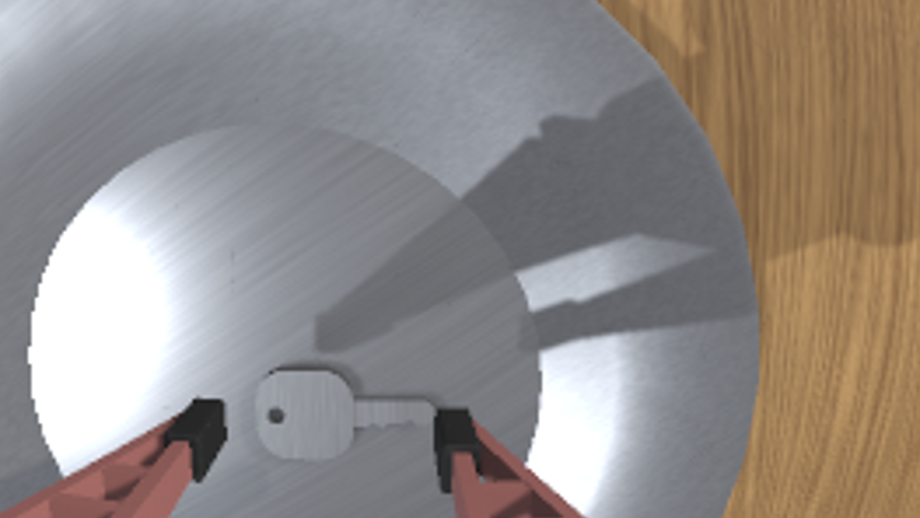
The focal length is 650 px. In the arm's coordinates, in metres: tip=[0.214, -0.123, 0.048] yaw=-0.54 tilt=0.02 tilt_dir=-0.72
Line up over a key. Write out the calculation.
Key: pixel (323, 411)
Where the gripper would land: (336, 377)
Offset right in the image ~ -0.003 m
Offset up in the image ~ -0.008 m
Image right, in the arm's axes = (cos(yaw), sin(yaw)) = (cos(-0.54), sin(-0.54)) = (0.858, -0.514)
Image up, in the arm's axes = (-sin(yaw), cos(yaw)) = (0.514, 0.858)
Move = offset right * image right + offset up * image up = -0.003 * (0.858, -0.514) + (-0.008) * (0.514, 0.858) = (-0.007, -0.005) m
New position = tip + move = (0.214, -0.123) + (-0.007, -0.005) = (0.207, -0.128) m
Distance to move = sqrt((-0.007)**2 + (-0.005)**2) = 0.009 m
Already lined up (within 0.02 m)? 0.009 < 0.02, so yes
